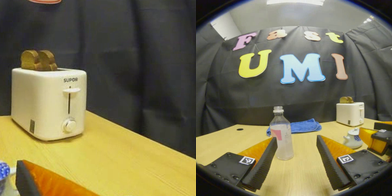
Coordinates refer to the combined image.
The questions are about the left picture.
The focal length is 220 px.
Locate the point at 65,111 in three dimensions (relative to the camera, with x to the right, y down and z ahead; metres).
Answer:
(-0.066, 0.031, 0.427)

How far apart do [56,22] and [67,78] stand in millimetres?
327

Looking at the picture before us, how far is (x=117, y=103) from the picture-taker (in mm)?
744

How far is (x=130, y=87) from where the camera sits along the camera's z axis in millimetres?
729

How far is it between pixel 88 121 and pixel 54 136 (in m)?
0.17

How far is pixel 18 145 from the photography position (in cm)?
39.2

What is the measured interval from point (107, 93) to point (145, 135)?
0.21 m

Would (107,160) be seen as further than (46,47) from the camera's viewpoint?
No

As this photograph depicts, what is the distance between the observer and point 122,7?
0.71 m

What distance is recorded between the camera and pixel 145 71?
2.320ft

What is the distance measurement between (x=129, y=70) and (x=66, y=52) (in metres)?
0.23

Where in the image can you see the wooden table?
(141, 174)

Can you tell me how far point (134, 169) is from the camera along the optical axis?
0.35 meters

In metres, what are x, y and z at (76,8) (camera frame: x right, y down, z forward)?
(-0.048, -0.346, 0.683)

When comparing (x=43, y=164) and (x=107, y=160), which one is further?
(x=107, y=160)

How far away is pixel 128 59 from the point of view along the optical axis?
2.364 feet

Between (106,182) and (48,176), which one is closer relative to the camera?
(48,176)

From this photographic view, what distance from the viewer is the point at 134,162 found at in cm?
37.1
